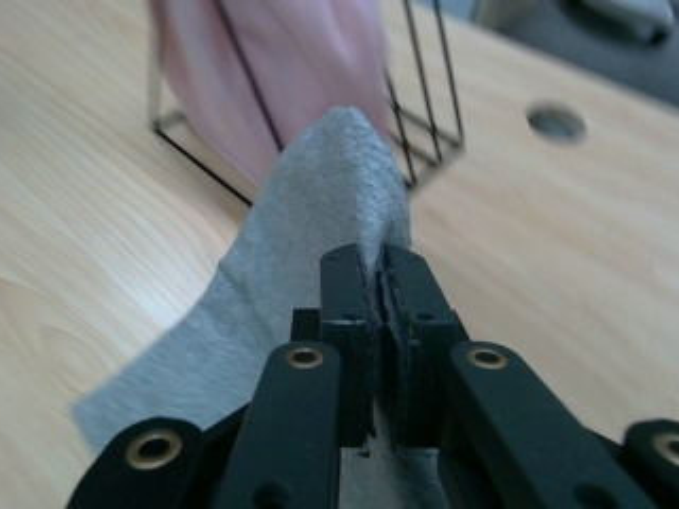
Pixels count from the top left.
the point at (446,338) depth value (millimetres): 76
the point at (506,363) observed depth (millimetres): 69
spatial distance the point at (616,312) to the point at (94,331) (millimetres): 313
depth reading for the point at (291,437) (millimetres): 54
the point at (535,164) vs the point at (616,312) farther: point at (535,164)
nearer to lens (the point at (234,206) / the point at (94,331)): point at (94,331)
